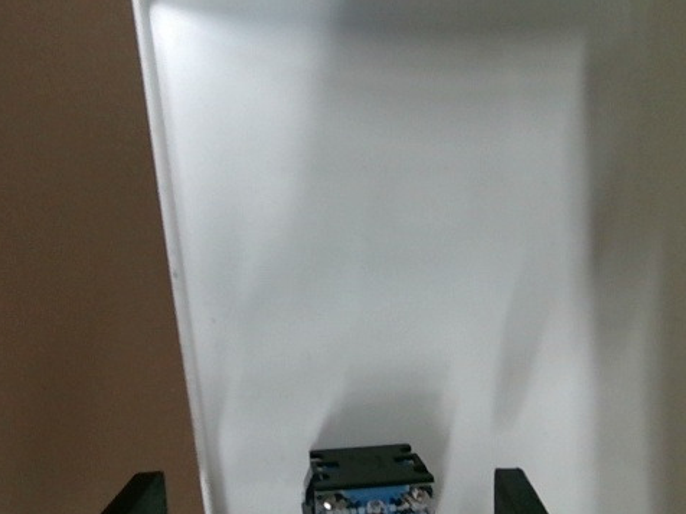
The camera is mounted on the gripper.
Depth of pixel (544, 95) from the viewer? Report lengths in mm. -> 171 millimeters
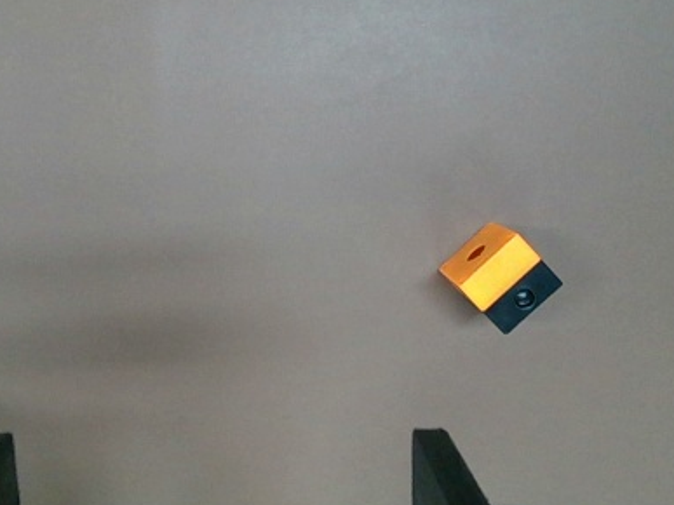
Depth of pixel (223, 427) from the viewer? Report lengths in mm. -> 711 millimeters
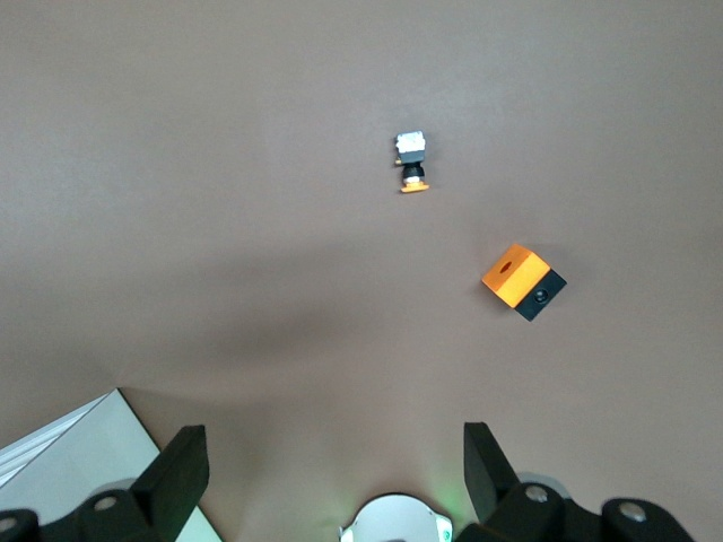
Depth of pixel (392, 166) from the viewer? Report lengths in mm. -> 605 millimeters
